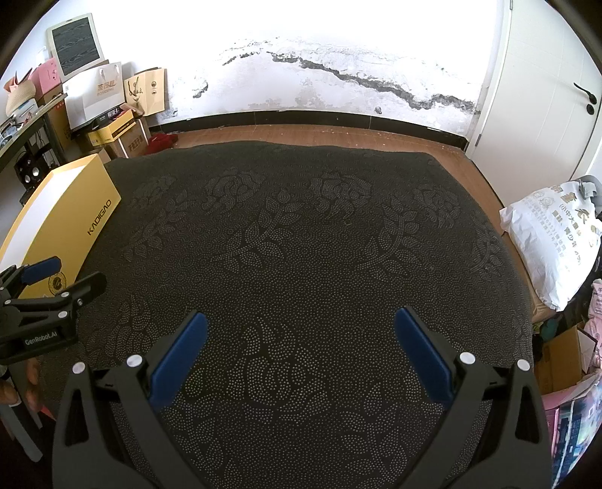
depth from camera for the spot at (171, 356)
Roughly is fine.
About 7 centimetres.

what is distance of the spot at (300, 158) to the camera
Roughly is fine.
Approximately 38 centimetres.

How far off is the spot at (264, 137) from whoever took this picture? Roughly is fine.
133 centimetres or so.

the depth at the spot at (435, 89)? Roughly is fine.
The depth is 110 centimetres.

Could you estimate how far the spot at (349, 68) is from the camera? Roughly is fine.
Looks like 110 centimetres.

